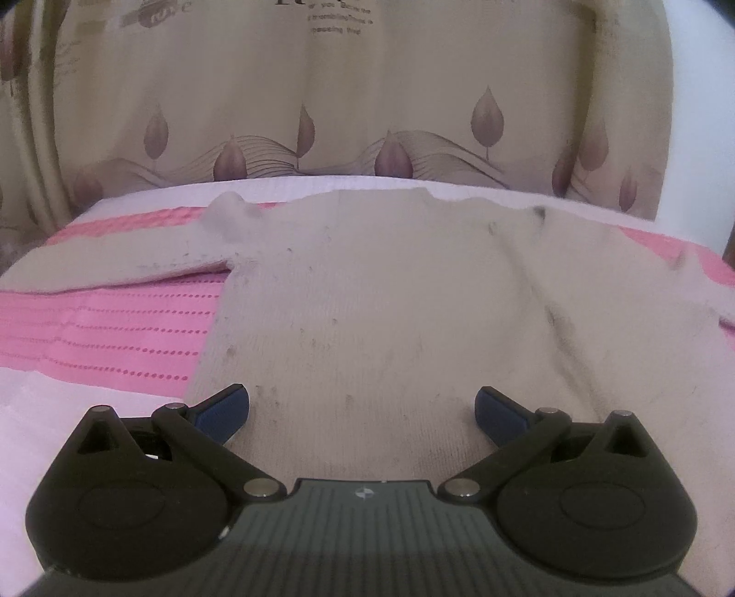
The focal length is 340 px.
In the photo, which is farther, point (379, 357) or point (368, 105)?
point (368, 105)

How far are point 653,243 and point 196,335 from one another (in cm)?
62.4

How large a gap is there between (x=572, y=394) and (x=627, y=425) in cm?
9.5

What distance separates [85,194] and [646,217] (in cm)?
101.7

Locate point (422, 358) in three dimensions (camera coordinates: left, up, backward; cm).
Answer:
(-3.3, -2.3, -18.3)

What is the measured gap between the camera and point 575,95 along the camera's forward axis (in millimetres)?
398

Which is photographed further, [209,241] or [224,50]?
[224,50]

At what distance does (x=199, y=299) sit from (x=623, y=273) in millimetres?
386

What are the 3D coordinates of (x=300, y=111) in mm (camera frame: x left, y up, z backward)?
(86, 290, -424)

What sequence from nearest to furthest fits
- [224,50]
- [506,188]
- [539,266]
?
[539,266], [224,50], [506,188]

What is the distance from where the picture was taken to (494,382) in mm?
169

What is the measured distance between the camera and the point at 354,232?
1.003ft

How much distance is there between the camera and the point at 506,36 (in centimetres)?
35.5

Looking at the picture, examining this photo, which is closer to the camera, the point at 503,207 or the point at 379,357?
the point at 379,357

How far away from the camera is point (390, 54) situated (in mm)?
380

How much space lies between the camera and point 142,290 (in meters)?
0.24

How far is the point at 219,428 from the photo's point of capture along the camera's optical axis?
0.11 meters

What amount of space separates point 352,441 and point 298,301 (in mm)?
108

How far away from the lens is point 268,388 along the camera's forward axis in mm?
164

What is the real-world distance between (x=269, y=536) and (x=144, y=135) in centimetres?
58.4

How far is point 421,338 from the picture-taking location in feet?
0.64

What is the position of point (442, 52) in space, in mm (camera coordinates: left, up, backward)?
(-117, 378, -379)

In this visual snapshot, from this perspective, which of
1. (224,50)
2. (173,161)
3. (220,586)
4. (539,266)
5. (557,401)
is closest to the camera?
(220,586)
